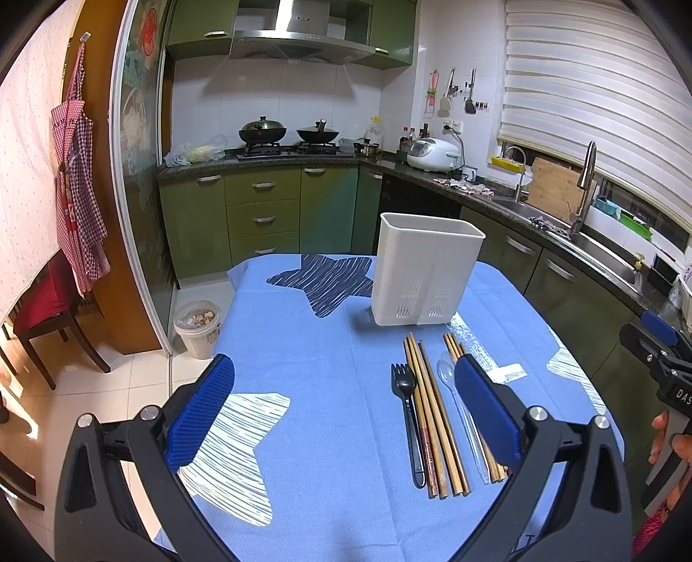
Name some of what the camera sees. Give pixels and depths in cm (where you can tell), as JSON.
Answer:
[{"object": "black fork", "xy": [406, 407], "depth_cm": 27.9}, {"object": "small bin", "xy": [197, 322], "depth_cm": 116.3}, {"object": "white utensil holder", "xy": [426, 274], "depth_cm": 35.0}, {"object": "clear plastic spoon", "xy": [450, 381]}, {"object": "blue tablecloth", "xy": [312, 389], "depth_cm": 29.5}, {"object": "red chair", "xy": [39, 302]}]

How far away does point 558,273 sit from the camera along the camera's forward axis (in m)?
0.649

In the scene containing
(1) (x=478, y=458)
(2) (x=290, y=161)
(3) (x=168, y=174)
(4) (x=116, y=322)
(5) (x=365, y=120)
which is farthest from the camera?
(5) (x=365, y=120)

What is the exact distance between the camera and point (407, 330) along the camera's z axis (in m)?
0.395

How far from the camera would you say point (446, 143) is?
4.543 feet

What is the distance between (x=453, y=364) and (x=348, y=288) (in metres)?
0.227

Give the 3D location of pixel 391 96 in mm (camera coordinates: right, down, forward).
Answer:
(412, -1596, 1829)

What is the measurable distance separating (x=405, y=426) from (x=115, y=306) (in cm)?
129.2

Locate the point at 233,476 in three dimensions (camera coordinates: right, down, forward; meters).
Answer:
(-0.105, 0.185, 0.189)

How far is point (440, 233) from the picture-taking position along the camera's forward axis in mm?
315

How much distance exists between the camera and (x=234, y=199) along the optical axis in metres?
1.432

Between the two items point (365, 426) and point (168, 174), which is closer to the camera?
point (365, 426)

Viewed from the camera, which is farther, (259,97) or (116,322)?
(259,97)

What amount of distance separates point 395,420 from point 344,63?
2335mm

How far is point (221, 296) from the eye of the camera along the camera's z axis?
61.88 inches

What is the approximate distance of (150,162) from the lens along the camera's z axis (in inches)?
41.56

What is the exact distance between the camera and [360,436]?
0.246 m

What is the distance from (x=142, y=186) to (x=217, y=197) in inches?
18.91
